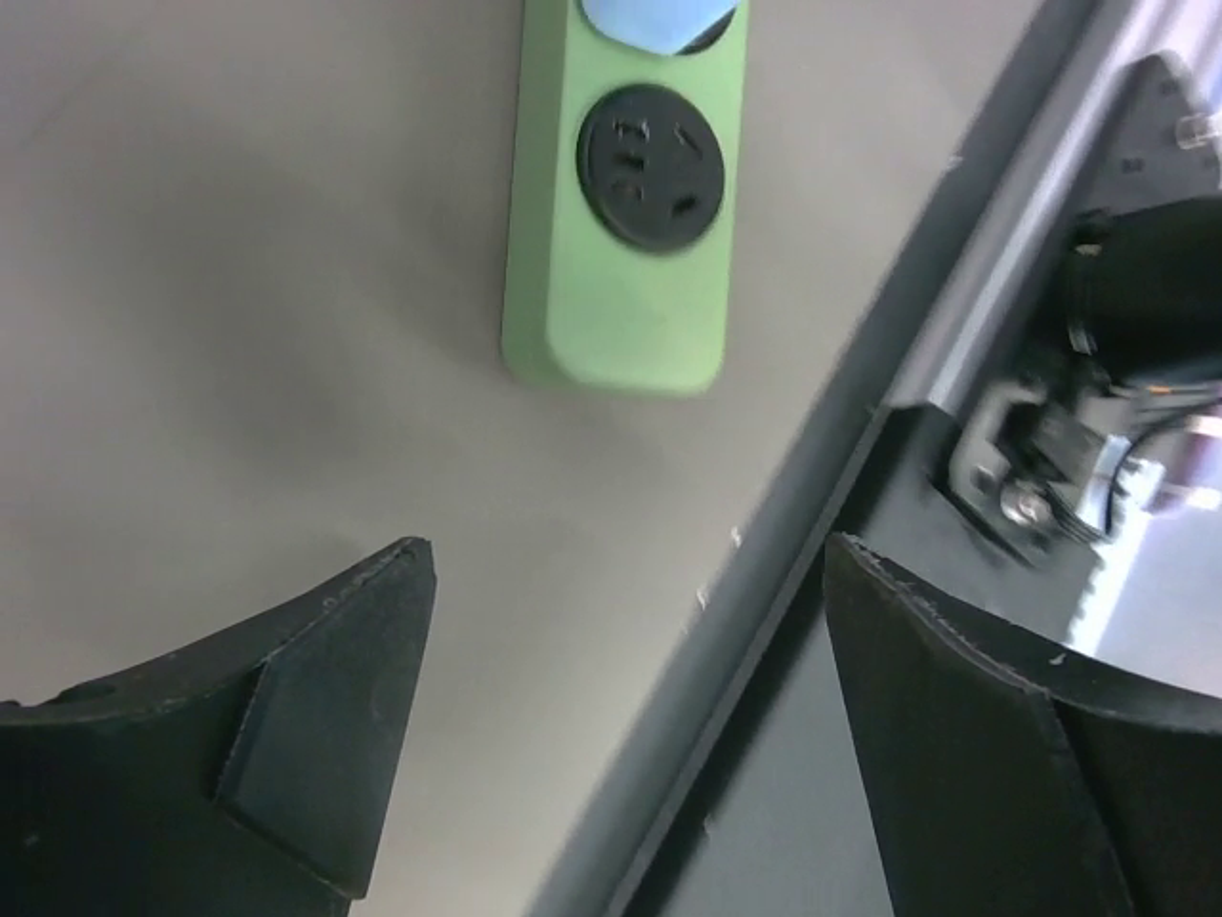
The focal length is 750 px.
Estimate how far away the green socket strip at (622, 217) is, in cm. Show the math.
Actual size: about 7.6 cm
Endpoints: (610, 389), (634, 50)
Size in pixels = sqrt((634 - 610)^2 + (389 - 50)^2) = 340 px
Depth = focal length * actual size / size in pixels = 750 * 7.6 / 340 = 16.8 cm
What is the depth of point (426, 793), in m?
0.181
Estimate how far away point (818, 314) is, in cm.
22.9
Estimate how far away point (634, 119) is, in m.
0.164
